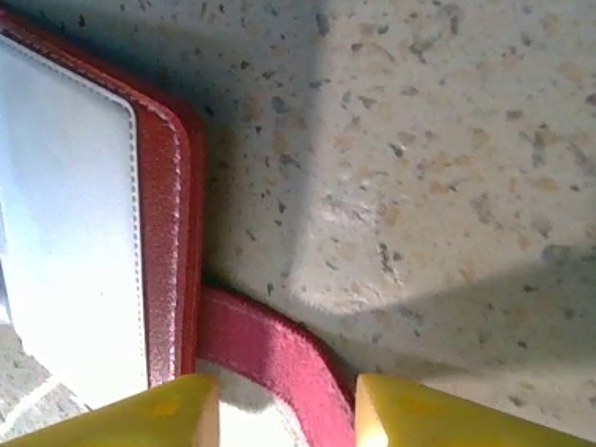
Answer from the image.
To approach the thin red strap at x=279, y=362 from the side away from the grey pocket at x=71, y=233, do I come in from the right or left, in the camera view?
right
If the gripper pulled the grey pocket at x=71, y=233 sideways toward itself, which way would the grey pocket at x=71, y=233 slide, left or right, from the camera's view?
right
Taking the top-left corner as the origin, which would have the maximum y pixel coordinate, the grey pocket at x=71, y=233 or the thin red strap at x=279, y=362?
the thin red strap
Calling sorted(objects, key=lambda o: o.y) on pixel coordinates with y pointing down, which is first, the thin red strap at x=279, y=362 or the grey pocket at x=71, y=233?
the grey pocket
